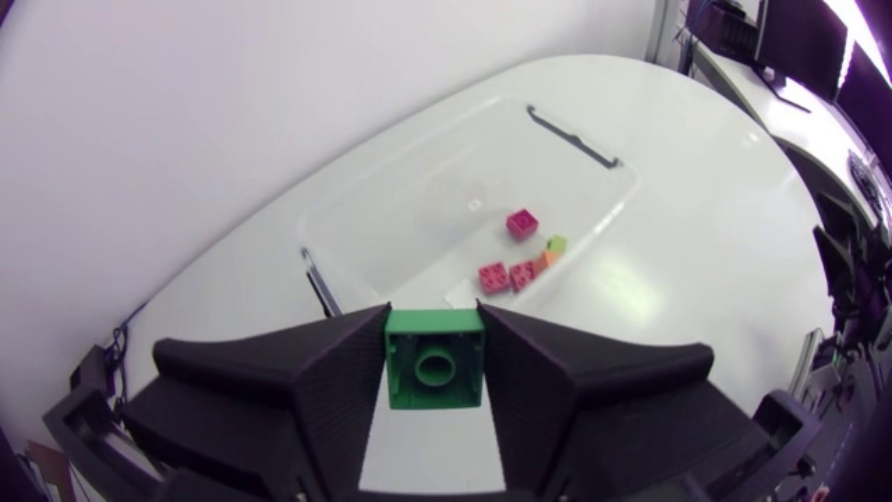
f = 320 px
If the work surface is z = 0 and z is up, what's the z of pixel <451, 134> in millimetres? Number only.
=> 169
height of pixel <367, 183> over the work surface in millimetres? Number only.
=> 172
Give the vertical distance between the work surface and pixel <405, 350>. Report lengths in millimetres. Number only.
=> 267
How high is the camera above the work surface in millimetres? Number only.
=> 373
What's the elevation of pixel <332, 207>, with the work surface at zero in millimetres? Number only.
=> 174
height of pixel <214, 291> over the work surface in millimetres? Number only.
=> 0
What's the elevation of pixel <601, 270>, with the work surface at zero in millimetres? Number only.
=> 0
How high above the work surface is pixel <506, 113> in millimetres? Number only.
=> 163
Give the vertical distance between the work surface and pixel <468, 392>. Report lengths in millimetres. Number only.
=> 256
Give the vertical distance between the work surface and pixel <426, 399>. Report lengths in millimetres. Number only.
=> 257
